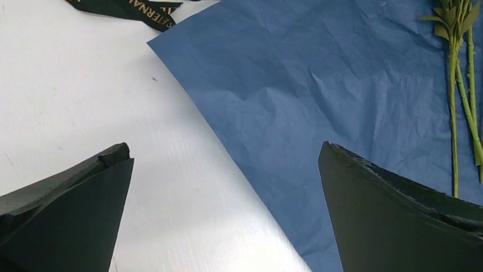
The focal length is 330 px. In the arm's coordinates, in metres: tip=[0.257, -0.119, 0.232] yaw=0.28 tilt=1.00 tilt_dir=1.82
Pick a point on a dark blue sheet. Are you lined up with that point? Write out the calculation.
Dark blue sheet: at (321, 53)
Spot straight below the gripper: (221, 150)
Offset right in the image ≈ 0.111 m
Offset up in the image ≈ 0.107 m
Image right, in the arm's axes = (cos(yaw), sin(yaw)) = (cos(0.28), sin(0.28)) = (0.961, 0.276)
Image up, in the arm's axes = (-sin(yaw), cos(yaw)) = (-0.276, 0.961)
Move = offset right × image right + offset up × image up = 0.111 × (0.961, 0.276) + 0.107 × (-0.276, 0.961) = (0.077, 0.133) m
Goal = tip + move = (0.257, -0.119) + (0.077, 0.133) = (0.334, 0.014) m
Length of the move = √(0.077² + 0.133²) = 0.154 m
Lined up (within 0.02 m)? 0.154 ≥ 0.02, so no
